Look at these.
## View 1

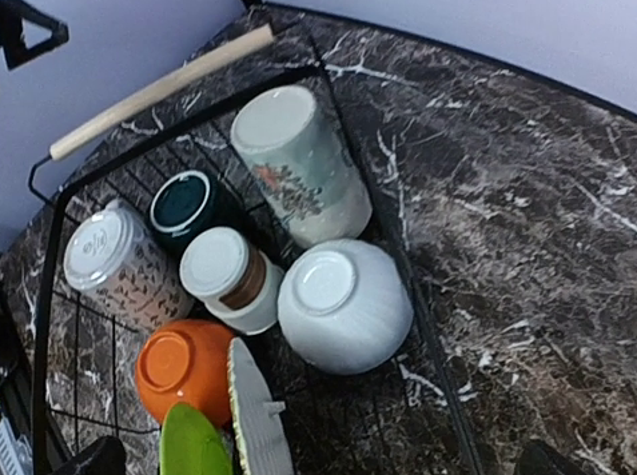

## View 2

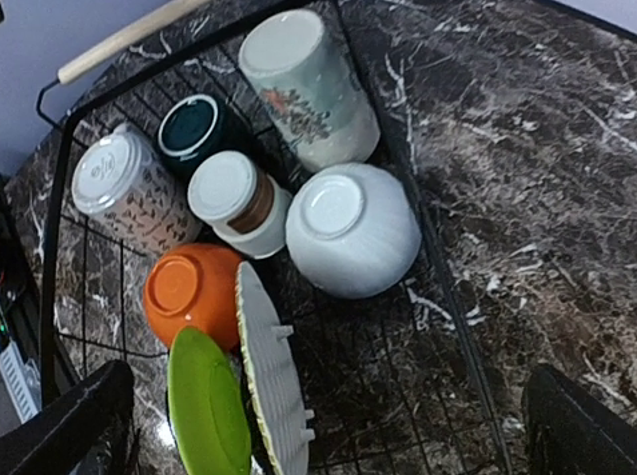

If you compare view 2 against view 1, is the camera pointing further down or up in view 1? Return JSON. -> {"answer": "up"}
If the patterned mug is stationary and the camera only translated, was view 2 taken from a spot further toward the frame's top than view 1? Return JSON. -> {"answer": "no"}
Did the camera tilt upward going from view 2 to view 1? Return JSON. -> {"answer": "yes"}
